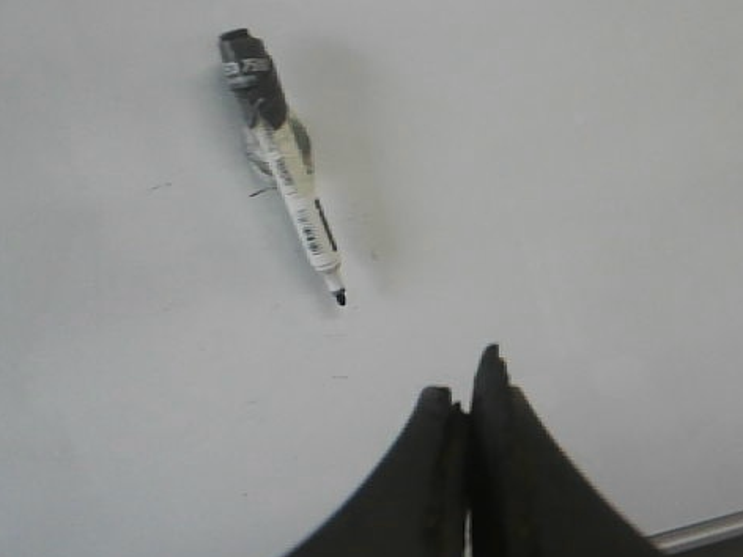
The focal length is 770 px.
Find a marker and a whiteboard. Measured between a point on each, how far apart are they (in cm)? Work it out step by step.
Marker: pixel (279, 143), depth ≈ 34.3 cm
Whiteboard: pixel (660, 159), depth ≈ 41.9 cm
Difference in the image plane ≈ 18.6 cm
Depth difference = 41.9 − 34.3 = 7.6 cm
Distance = √(difference in the image plane² + depth difference²) = √(18.6² + 7.6²) = 20.1 cm
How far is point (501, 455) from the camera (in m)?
0.091
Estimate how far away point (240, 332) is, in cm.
39.4
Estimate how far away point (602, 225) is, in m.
0.424
